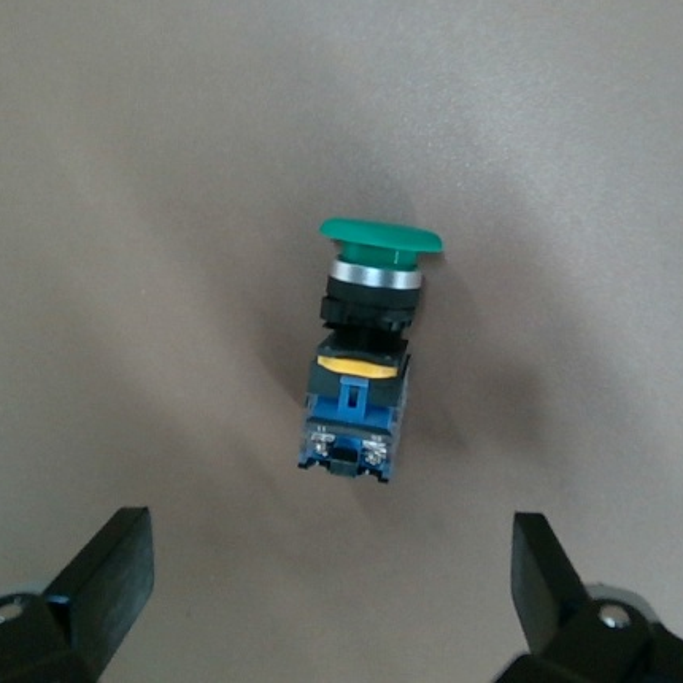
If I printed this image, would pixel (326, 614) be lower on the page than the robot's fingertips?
yes

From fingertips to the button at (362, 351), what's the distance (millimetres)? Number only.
51

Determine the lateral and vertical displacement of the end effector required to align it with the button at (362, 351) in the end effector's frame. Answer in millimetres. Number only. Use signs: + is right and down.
(6, -43)

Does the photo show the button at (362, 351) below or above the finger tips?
above

